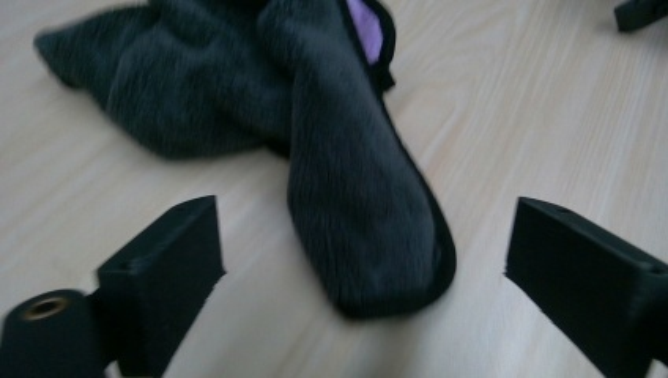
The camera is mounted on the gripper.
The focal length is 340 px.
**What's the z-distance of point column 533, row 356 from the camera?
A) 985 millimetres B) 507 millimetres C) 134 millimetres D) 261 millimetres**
C) 134 millimetres

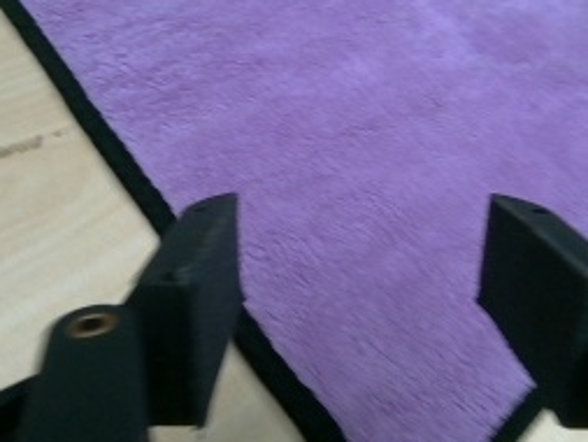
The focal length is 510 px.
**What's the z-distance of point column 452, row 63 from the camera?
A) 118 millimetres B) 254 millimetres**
B) 254 millimetres

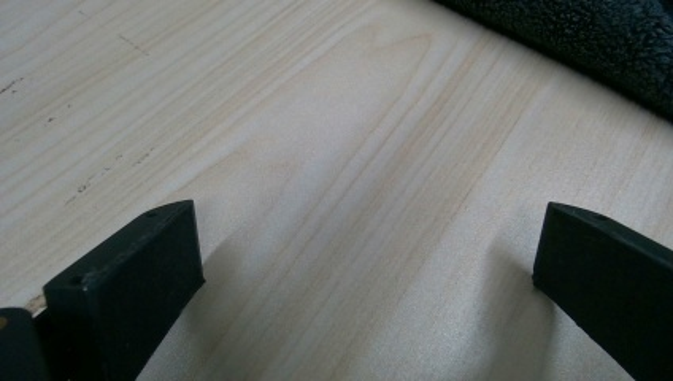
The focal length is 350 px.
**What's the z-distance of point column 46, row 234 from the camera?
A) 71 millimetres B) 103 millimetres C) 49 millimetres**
B) 103 millimetres

